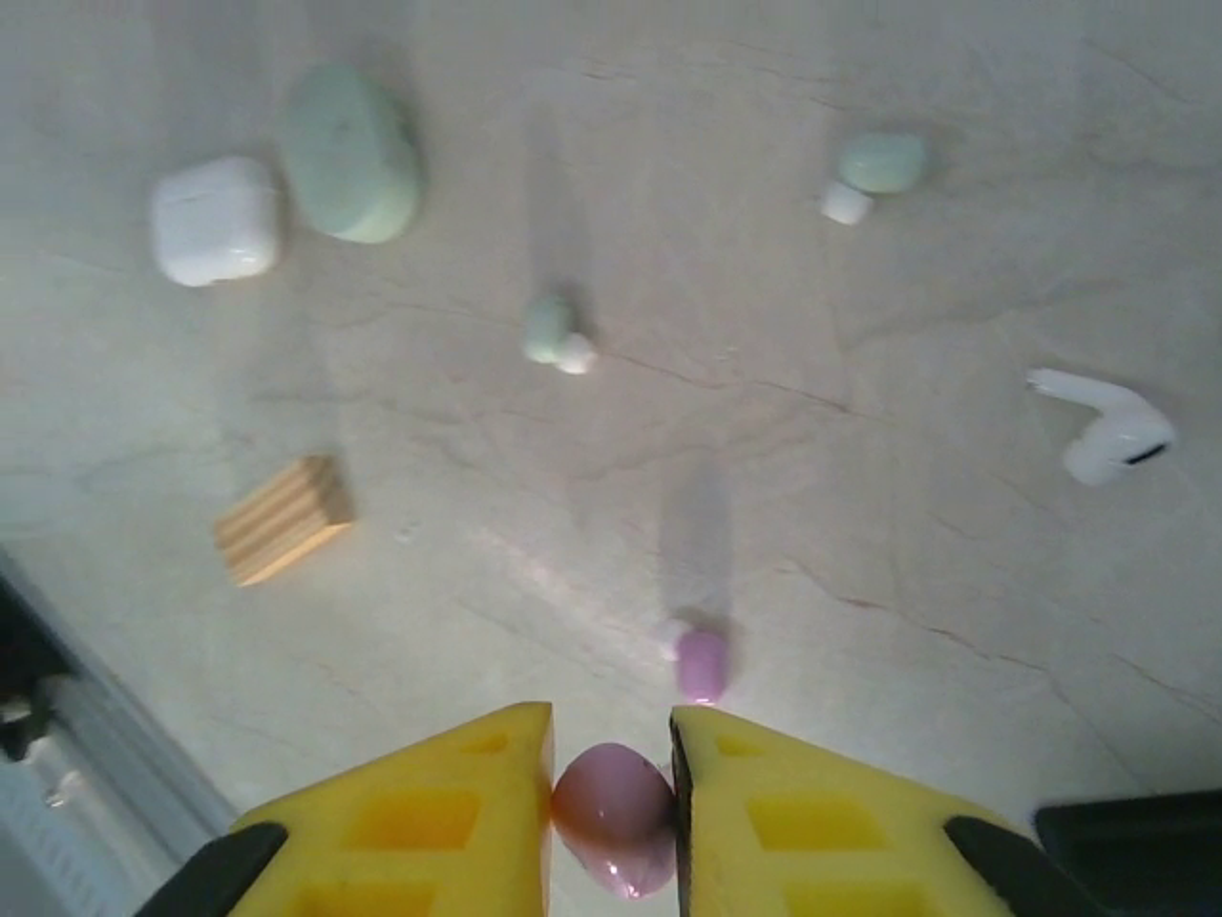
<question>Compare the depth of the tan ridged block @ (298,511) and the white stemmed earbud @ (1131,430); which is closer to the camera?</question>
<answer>The white stemmed earbud.</answer>
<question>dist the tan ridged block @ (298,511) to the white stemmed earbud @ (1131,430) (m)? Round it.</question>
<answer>0.26 meters.</answer>
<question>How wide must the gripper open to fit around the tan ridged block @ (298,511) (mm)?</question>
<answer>31 millimeters.</answer>
